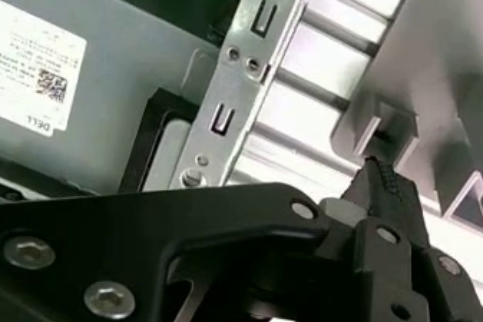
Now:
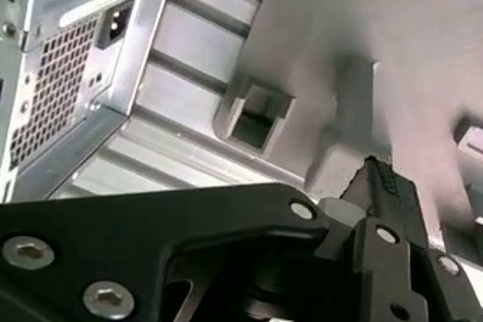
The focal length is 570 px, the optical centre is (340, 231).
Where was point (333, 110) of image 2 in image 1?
[455, 128]
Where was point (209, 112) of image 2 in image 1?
[329, 129]
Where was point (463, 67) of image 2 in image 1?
out of view
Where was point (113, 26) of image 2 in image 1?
hidden
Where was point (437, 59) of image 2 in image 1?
out of view
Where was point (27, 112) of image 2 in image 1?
[241, 141]
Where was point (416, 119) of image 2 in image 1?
out of view
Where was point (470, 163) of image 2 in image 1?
out of view
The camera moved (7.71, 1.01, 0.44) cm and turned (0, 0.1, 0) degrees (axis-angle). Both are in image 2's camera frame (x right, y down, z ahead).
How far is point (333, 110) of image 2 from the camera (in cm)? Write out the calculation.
Same point in image 1: (455, 128)
Lens distortion: small
Corrected for the turn = (455, 128) rotated by (0, -0.1, 0) degrees = (454, 128)
Shift in x = 454 − 333 = 121 px
Pixels from centre = 454 − 340 = 114 px
Depth = (focal length × move right − pixels from centre × move ahead) ÷ shift = (570 × 7.71 − 114 × 0.44) ÷ 121 = (4394.7 − 50.16) ÷ 121 = 4344.54 ÷ 121 = 35.9 cm
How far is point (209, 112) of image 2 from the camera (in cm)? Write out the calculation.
Same point in image 1: (329, 129)
Lens distortion: small
Corrected for the turn = (329, 129) rotated by (0, -0.1, 0) degrees = (328, 129)
Shift in x = 328 − 209 = 119 px
Pixels from centre = 328 − 340 = -12 px
Depth = (focal length × move right − pixels from centre × move ahead) ÷ shift = (570 × 7.71 − (-12) × 0.44) ÷ 119 = (4394.7 − (-5.28)) ÷ 119 = 4399.98 ÷ 119 = 37.0 cm
